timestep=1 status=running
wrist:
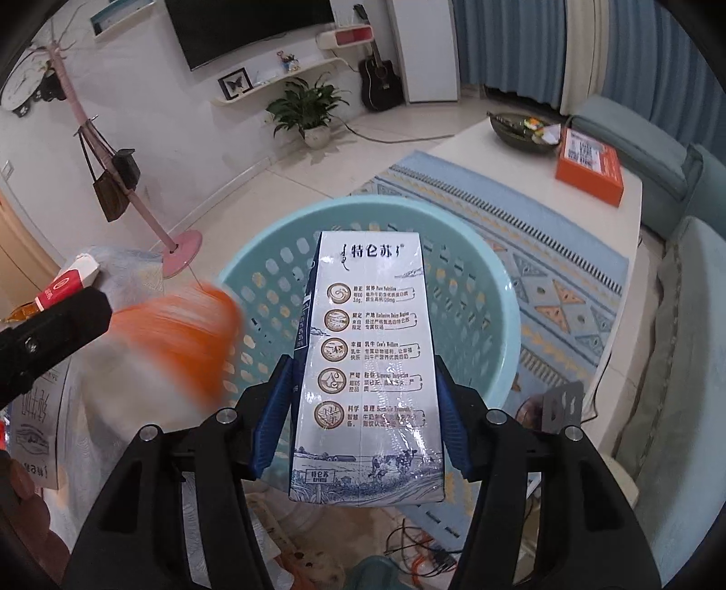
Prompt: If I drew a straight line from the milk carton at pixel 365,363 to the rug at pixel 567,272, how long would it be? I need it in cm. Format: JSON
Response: {"answer_cm": 54.4}

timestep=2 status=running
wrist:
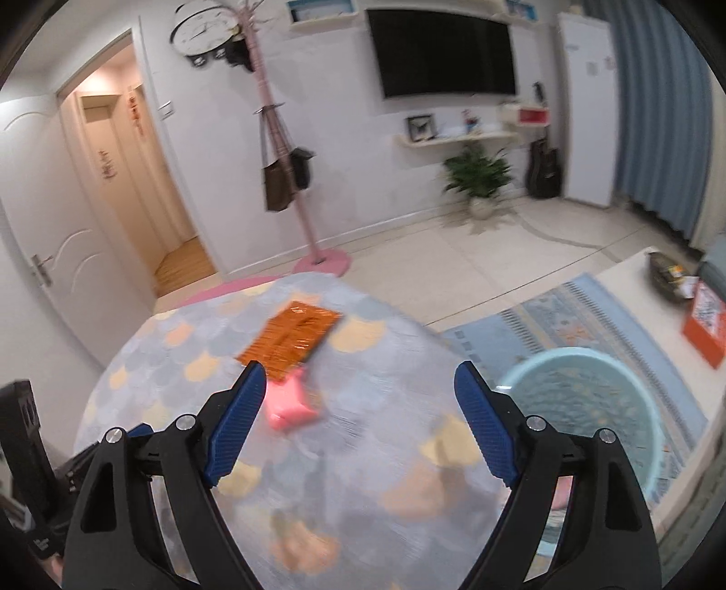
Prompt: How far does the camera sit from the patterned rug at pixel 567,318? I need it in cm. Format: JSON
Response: {"answer_cm": 61.7}

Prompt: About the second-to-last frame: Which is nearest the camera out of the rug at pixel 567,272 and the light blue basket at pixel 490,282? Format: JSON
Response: {"answer": "light blue basket"}

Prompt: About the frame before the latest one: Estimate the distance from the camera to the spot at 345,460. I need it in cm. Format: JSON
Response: {"answer_cm": 9.0}

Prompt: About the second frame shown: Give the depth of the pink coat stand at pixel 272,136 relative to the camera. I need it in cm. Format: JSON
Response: {"answer_cm": 116.5}

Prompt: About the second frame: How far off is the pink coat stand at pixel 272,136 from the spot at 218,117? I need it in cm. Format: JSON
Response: {"answer_cm": 44.3}

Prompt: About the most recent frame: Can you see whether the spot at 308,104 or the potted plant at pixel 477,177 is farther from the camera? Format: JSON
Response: {"answer": "potted plant at pixel 477,177"}

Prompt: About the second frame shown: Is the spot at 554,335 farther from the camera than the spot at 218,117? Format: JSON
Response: {"answer": false}

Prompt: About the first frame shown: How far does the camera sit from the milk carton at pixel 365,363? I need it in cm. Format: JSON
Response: {"answer_cm": 11.1}

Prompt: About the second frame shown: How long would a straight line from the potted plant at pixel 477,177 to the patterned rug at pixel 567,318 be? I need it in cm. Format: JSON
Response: {"answer_cm": 128.1}

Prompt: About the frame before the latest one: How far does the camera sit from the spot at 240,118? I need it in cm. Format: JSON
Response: {"answer_cm": 140.0}

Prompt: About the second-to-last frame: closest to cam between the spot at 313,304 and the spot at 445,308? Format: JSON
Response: {"answer": "spot at 313,304"}

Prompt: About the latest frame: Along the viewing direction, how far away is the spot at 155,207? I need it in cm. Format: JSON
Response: {"answer_cm": 242.0}

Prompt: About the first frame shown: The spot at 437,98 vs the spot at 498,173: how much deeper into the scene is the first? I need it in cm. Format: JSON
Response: {"answer_cm": 125.5}

